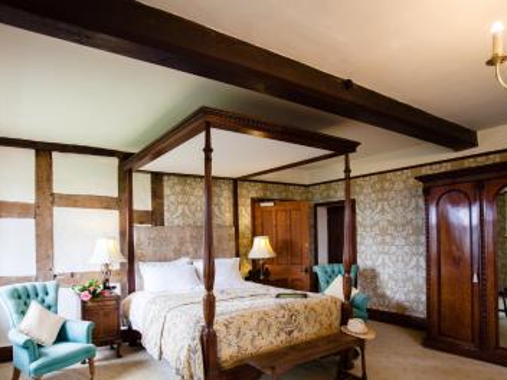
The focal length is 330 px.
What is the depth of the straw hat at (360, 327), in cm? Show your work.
Endpoints: (342, 326), (375, 337)
Physical size ≈ 34.1 cm
Size in the image = √((375 − 342)² + (337 − 326)²) = 35 px
Depth = focal length × physical size ÷ size in the image = 330 × 34.1 ÷ 35 = 321.5 cm
